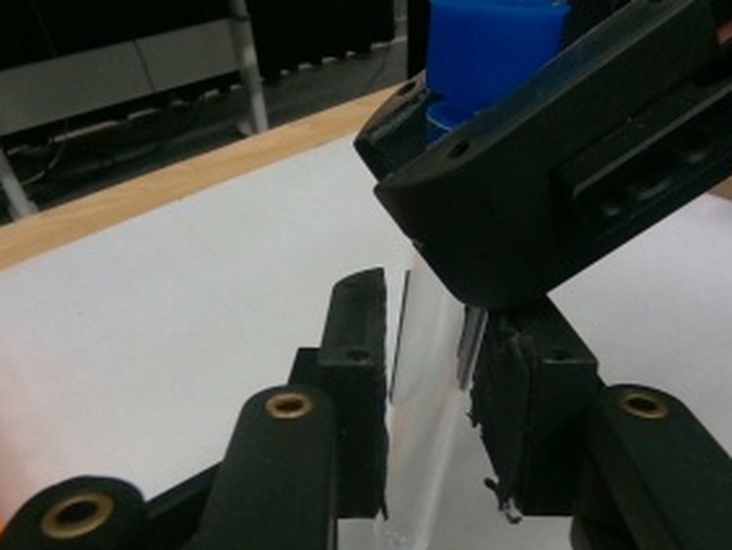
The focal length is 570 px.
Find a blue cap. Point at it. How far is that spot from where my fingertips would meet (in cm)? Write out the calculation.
Where the fingertips would meet: at (427, 336), depth ≈ 11.4 cm
Blue cap: at (494, 32), depth ≈ 6.3 cm
Ahead = object depth − fingertip depth = 6.3 − 11.4 = -5.1 cm
Right of the fingertips ≈ 0.3 cm
Down from the fingertips ≈ -3.8 cm
Total distance = √(ahead² + right² + down²) = √((-5.1)² + 0.3² + (-3.8)²) = 6.4 cm
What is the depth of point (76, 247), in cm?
36.7
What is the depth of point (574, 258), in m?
0.065
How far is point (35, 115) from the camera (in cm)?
149.4
